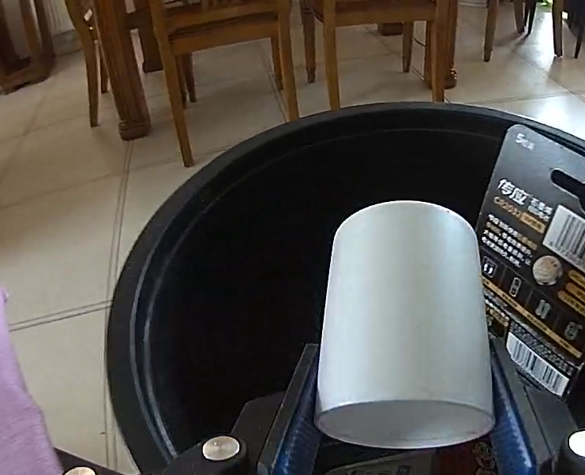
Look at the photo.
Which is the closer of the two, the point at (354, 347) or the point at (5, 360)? The point at (354, 347) is the nearer one.
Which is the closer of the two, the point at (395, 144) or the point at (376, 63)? The point at (395, 144) is the nearer one.
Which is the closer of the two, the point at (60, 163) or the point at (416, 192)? The point at (416, 192) is the nearer one.
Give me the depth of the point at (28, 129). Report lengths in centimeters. About 218.5 cm from the camera.
